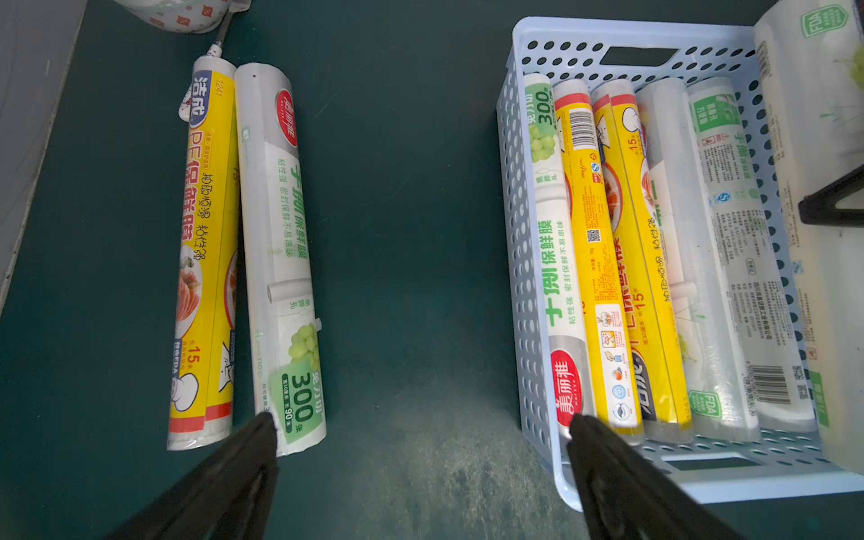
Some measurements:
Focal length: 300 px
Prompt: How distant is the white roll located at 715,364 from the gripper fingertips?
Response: Distance is 271 mm.

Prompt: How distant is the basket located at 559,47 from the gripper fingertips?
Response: Distance is 306 mm.

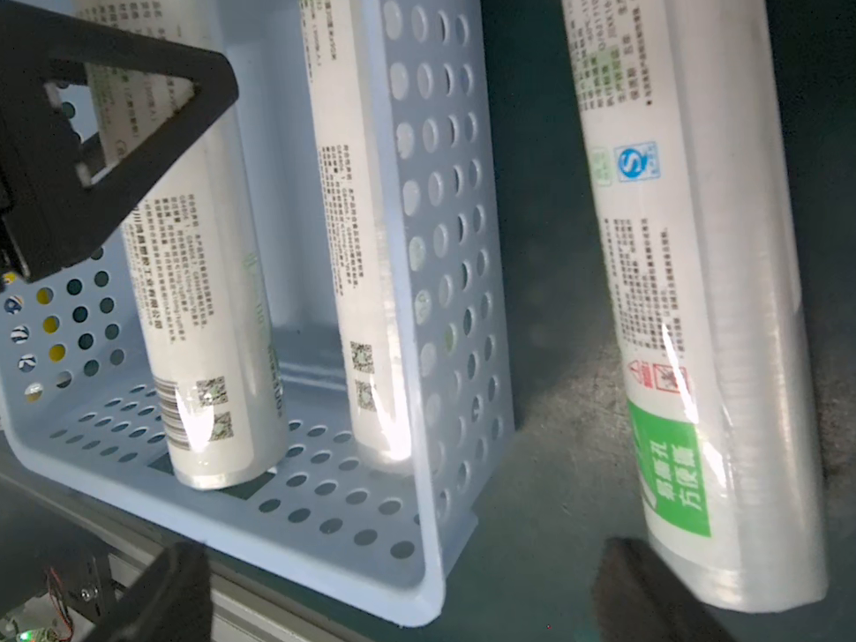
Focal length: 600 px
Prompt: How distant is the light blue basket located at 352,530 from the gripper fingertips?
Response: Distance is 117 mm.

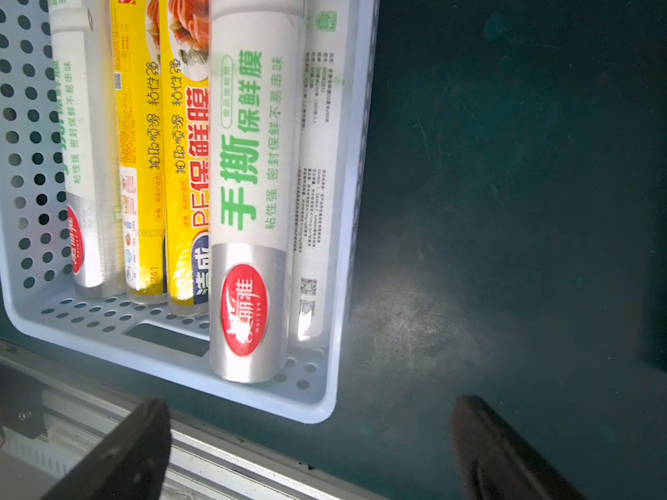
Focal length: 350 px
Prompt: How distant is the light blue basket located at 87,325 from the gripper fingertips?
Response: Distance is 231 mm.

